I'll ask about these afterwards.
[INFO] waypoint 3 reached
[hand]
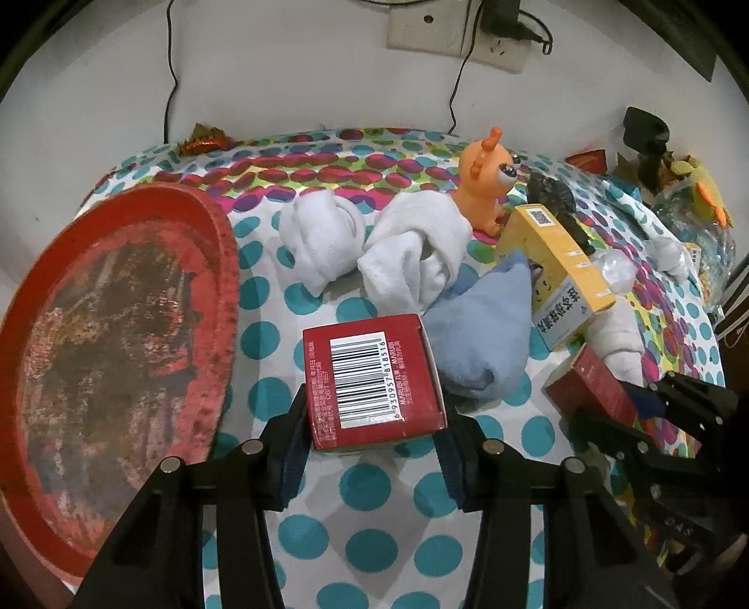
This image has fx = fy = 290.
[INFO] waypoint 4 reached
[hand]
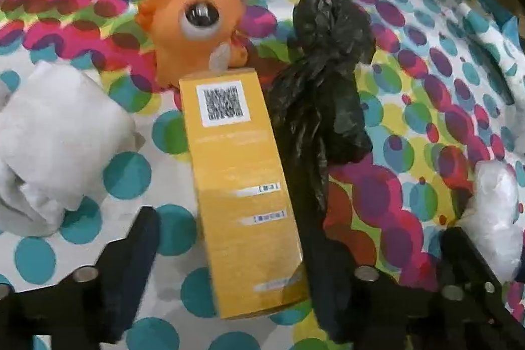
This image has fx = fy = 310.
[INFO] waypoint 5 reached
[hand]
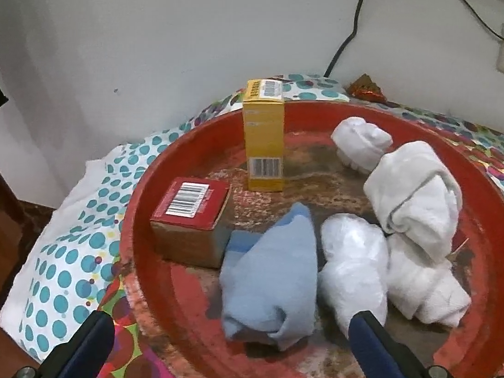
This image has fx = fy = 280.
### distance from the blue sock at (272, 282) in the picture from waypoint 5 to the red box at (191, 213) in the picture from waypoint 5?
7.0cm.

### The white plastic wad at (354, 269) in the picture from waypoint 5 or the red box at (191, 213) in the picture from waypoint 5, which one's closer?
The white plastic wad.

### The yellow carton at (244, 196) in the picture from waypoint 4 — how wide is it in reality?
3.0cm.

